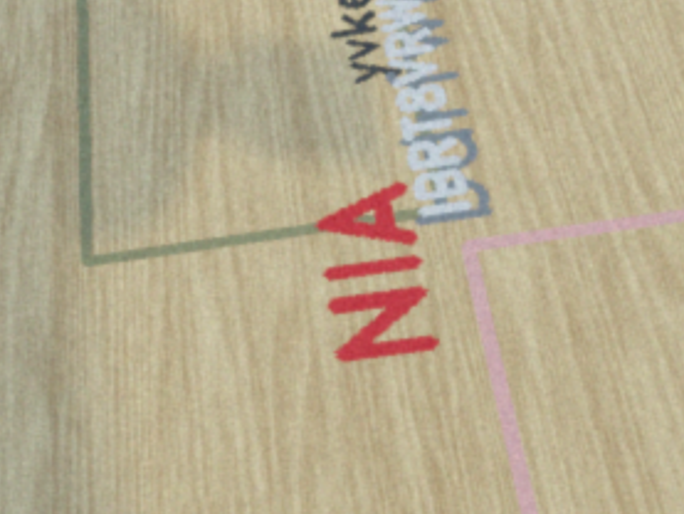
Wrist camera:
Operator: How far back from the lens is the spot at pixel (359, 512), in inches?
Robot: ~9.9 inches
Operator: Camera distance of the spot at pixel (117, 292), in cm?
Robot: ~28.7 centimeters
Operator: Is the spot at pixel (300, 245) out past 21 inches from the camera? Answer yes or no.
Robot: no
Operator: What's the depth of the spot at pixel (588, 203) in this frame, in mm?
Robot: ~295 millimeters
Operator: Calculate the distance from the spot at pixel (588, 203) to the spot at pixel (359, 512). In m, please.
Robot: ~0.103 meters
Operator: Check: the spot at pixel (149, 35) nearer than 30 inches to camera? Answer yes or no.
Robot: yes
